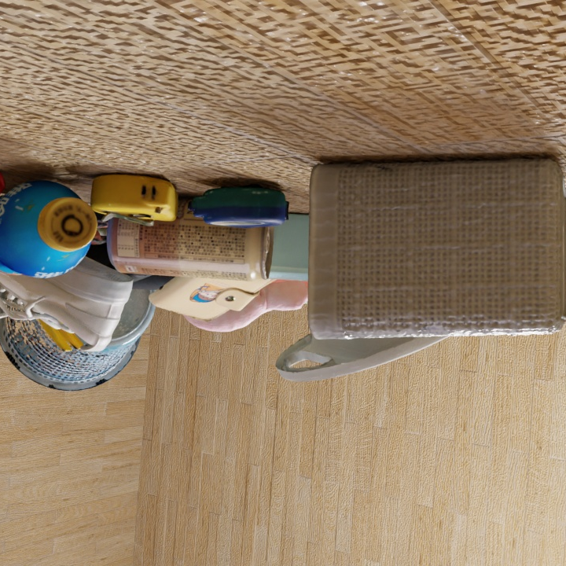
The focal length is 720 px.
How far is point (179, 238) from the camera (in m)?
0.503
